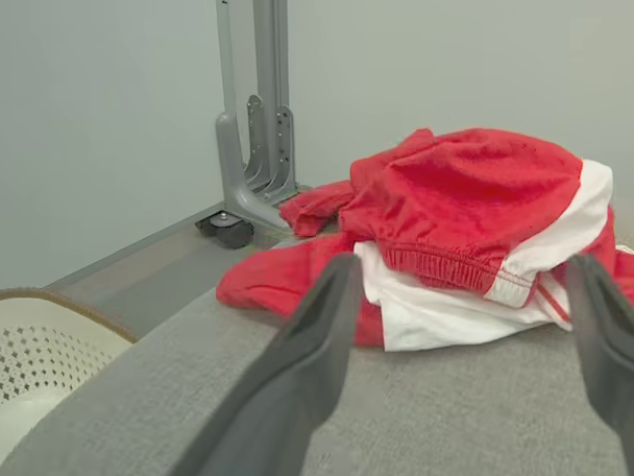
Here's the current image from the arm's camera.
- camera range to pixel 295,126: 108.2 cm
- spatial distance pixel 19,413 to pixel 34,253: 21.5 cm
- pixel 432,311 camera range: 27.8 cm
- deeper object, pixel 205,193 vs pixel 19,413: Pixel 205,193
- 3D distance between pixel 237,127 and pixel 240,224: 19.2 cm
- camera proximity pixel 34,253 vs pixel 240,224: Pixel 34,253
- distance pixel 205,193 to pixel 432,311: 79.1 cm
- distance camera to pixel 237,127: 101.4 cm
